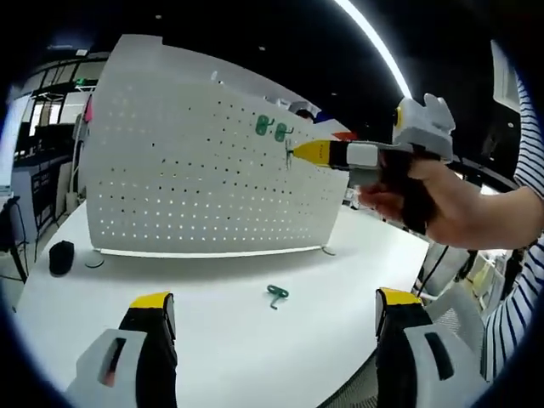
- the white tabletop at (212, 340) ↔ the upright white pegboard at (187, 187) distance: 10.7 in.
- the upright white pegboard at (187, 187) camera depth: 12.6 in.
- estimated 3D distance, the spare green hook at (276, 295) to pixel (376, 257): 21.4 in.
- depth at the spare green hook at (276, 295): 13.0 in.
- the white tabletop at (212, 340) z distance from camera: 7.6 in.
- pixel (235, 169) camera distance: 14.2 in.
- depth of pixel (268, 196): 16.9 in.
